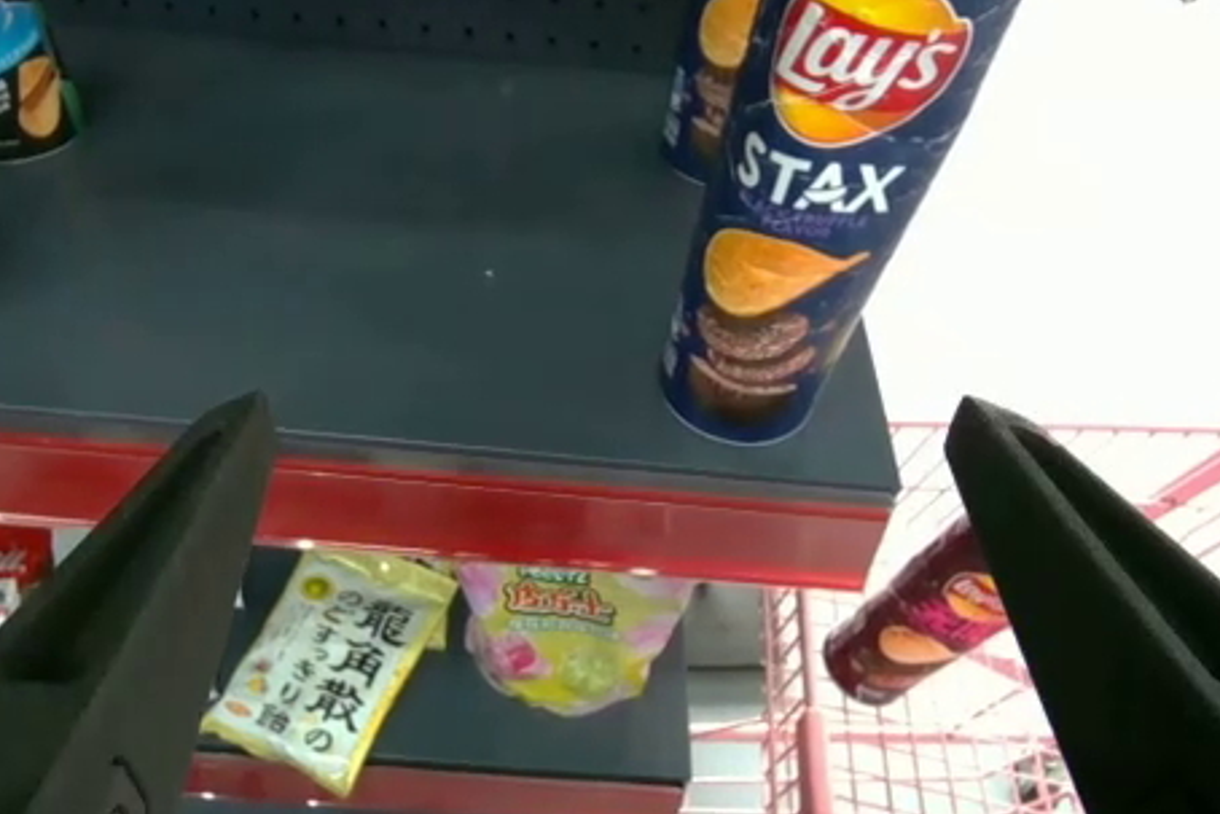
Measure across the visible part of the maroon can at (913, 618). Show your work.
Real size ≈ 5.9 cm
Edge pixels: (889, 585), (947, 663)
Size in the image = sqrt((947 - 889)^2 + (663 - 585)^2) = 97 px
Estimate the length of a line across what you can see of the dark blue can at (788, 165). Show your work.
Real size ≈ 5.9 cm
Edge pixels: (723, 135), (906, 220)
Size in the image = sqrt((906 - 723)^2 + (220 - 135)^2) = 202 px
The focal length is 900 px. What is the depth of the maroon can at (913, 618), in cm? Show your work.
Depth = focal length * real size / size in the image = 900 * 5.9 / 97 = 54.7 cm
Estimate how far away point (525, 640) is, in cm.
64.9
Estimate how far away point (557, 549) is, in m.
0.354
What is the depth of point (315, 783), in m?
0.666
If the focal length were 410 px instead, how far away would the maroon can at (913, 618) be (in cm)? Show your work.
Depth = focal length * real size / size in the image = 410 * 5.9 / 97 = 24.9 cm
